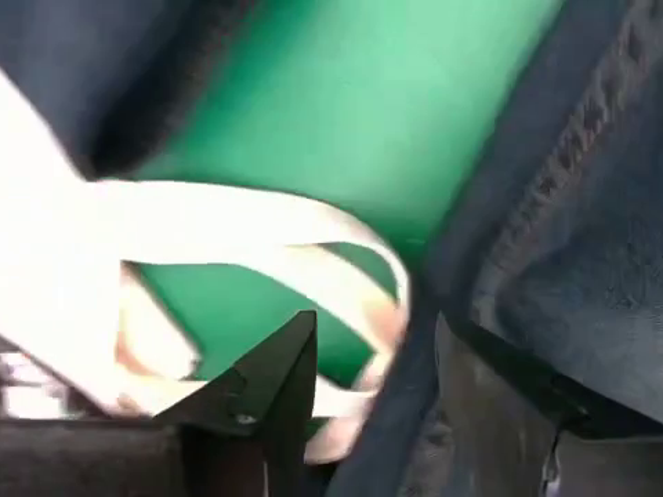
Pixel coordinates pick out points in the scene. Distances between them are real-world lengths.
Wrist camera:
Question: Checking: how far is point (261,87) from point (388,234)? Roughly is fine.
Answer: 0.08 m.

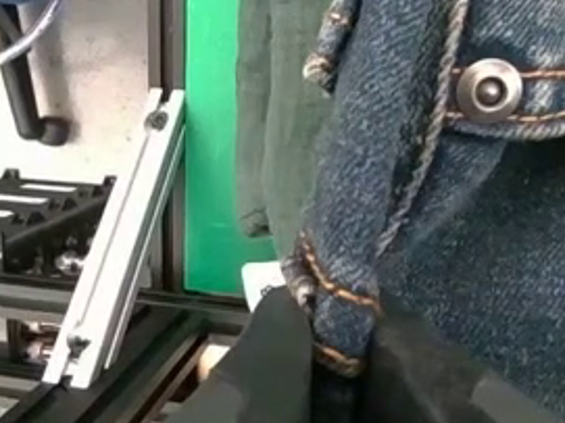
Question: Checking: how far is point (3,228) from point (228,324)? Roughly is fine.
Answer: 0.16 m.

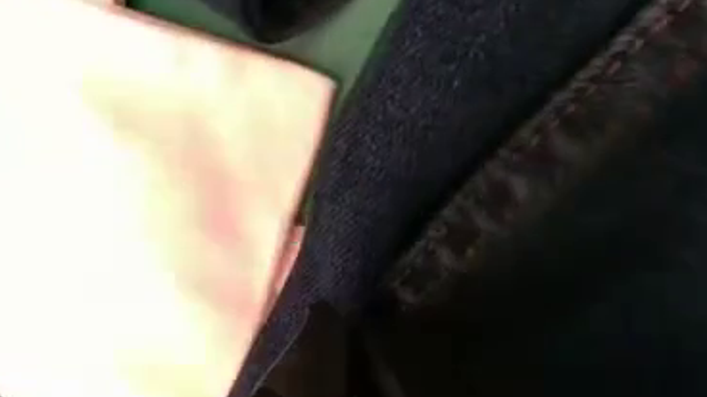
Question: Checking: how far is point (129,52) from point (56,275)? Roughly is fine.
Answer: 0.09 m.

